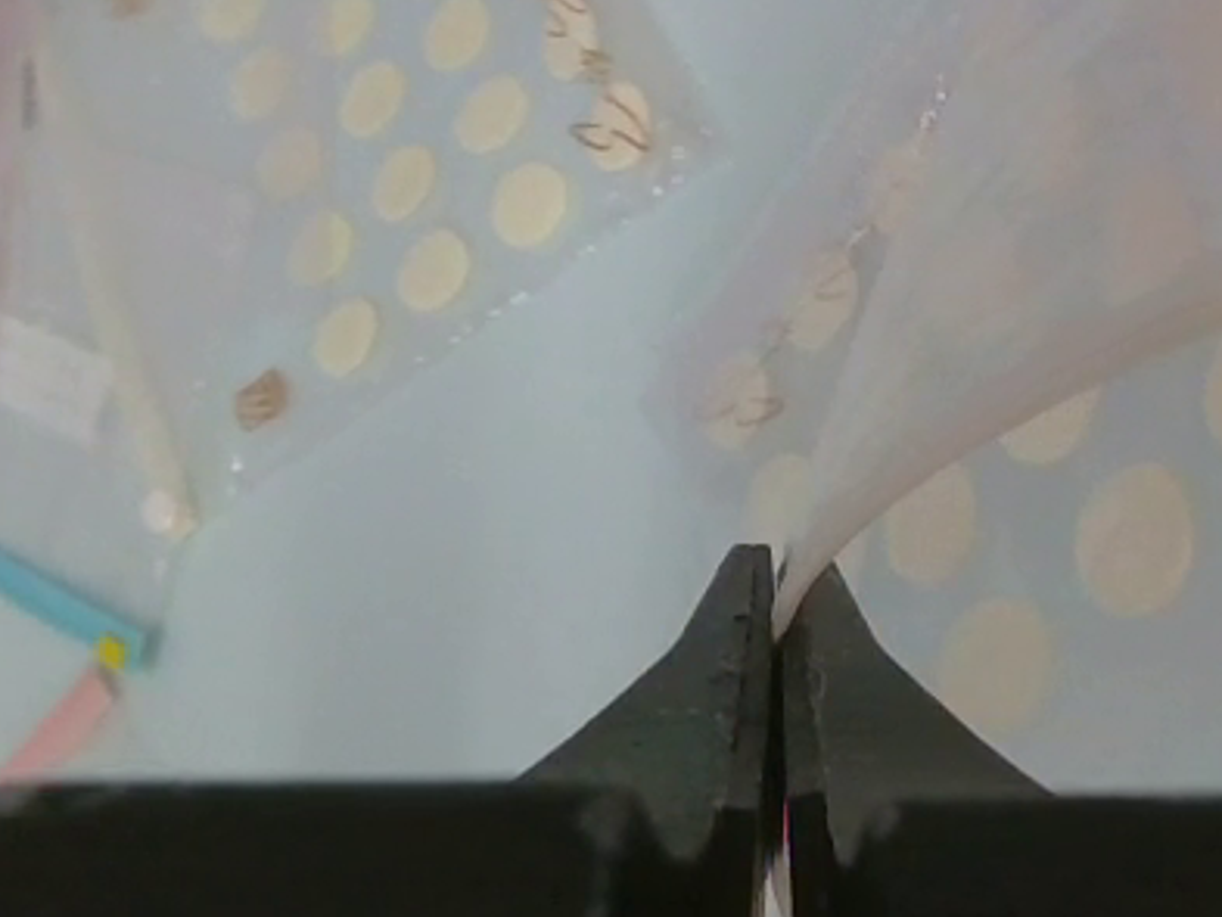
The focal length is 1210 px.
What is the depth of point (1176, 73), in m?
0.32
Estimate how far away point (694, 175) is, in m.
0.39
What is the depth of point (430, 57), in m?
0.44
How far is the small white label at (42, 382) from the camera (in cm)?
50.1
